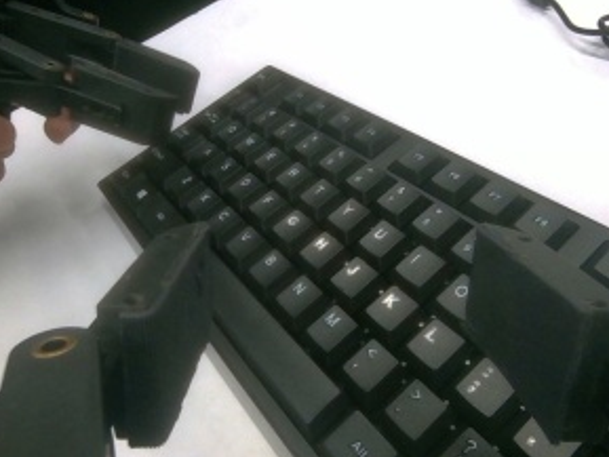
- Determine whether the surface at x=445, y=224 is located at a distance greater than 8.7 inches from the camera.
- nope
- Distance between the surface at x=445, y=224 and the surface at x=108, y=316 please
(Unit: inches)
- 5.2 inches
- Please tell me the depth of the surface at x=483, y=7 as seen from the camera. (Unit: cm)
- 30.8 centimetres
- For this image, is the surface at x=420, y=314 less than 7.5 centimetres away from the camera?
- nope
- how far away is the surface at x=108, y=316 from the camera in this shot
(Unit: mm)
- 67 millimetres
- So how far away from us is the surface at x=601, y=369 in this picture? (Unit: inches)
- 2.7 inches
